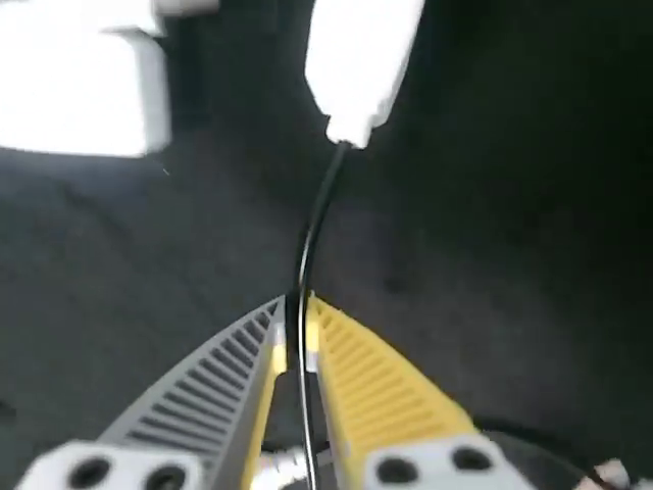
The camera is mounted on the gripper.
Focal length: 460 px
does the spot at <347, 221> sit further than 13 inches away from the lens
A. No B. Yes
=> A. No
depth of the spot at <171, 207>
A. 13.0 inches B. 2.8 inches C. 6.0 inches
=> C. 6.0 inches
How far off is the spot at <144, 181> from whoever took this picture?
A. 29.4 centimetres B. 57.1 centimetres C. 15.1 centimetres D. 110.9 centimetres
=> C. 15.1 centimetres
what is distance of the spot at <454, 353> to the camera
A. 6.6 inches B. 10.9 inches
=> A. 6.6 inches
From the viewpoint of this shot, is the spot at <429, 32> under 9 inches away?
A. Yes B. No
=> A. Yes
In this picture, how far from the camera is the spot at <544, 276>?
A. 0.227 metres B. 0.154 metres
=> B. 0.154 metres
